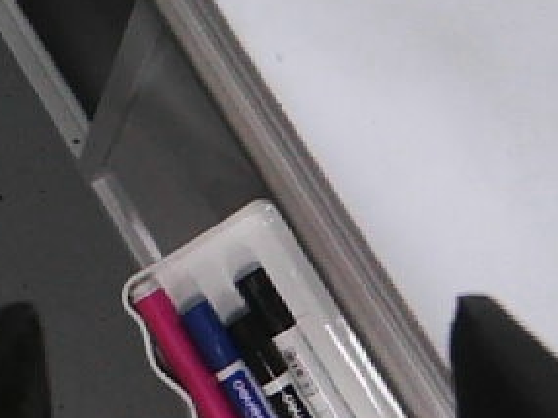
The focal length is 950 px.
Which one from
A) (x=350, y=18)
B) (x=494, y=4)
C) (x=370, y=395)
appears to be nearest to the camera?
(x=370, y=395)

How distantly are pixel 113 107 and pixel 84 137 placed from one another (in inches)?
5.43

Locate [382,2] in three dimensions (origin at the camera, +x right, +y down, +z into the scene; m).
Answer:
(0.031, -0.061, 0.280)

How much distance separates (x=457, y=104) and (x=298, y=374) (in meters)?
0.201

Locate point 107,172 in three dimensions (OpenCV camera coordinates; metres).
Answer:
(-0.122, -0.026, 0.677)

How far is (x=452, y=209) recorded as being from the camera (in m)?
0.287

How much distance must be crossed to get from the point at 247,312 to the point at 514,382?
36.1 centimetres

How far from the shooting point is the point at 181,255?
1.428ft

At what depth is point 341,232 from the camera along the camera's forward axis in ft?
0.996

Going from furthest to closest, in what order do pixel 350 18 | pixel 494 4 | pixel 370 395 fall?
pixel 350 18 → pixel 494 4 → pixel 370 395

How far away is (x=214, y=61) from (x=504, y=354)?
8.68 inches

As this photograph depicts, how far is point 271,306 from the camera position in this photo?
448mm

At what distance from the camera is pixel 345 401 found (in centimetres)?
9.0

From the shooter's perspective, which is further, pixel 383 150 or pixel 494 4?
pixel 383 150

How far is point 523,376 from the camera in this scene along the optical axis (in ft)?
0.318

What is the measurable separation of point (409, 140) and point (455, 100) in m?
0.019

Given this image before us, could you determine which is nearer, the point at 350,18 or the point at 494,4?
the point at 494,4

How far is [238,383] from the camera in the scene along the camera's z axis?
43.6 cm

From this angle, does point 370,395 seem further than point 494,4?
No

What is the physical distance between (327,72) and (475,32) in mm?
48

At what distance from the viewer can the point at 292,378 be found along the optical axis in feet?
1.453

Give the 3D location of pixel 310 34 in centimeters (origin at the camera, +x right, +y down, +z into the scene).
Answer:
(1.0, -5.4, 29.3)

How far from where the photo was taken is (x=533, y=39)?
26.3cm
